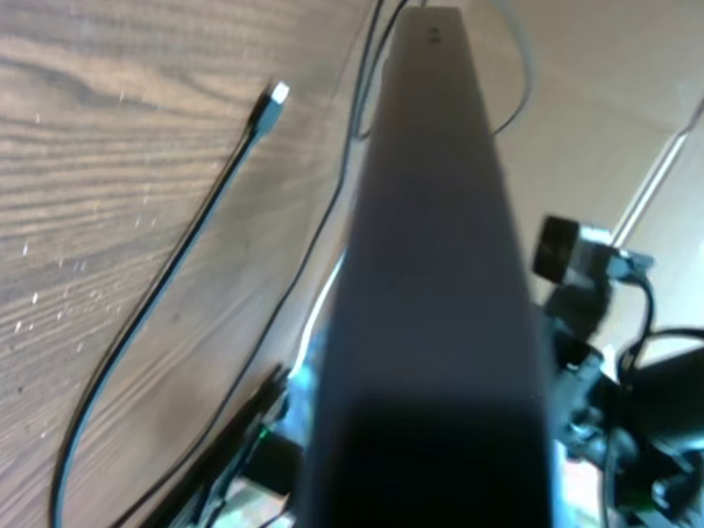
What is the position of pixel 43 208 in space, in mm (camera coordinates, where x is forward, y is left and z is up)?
(173, 96, 17)

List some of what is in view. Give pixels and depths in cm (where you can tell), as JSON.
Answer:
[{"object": "phone", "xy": [431, 308], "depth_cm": 5.3}, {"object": "cable", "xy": [148, 306]}]

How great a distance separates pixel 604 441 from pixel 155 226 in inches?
11.71

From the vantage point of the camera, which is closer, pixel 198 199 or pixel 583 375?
pixel 198 199

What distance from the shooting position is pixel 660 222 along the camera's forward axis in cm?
95.4

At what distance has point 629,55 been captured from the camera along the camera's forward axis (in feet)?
2.962

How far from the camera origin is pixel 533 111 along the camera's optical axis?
3.155ft

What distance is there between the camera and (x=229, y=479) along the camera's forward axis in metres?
0.583

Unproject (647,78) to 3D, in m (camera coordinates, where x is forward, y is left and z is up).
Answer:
(0.904, -0.514, 0.324)

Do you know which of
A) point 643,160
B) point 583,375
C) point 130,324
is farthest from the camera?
point 643,160

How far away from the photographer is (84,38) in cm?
15.8

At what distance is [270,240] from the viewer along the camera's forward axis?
43.1 centimetres

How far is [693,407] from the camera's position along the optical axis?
29.9 cm

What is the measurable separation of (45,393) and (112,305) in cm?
4.4

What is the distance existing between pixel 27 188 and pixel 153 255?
0.095m

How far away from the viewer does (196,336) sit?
36.6 cm

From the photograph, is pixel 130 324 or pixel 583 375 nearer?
pixel 130 324

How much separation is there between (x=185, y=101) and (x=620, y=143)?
3.013 ft
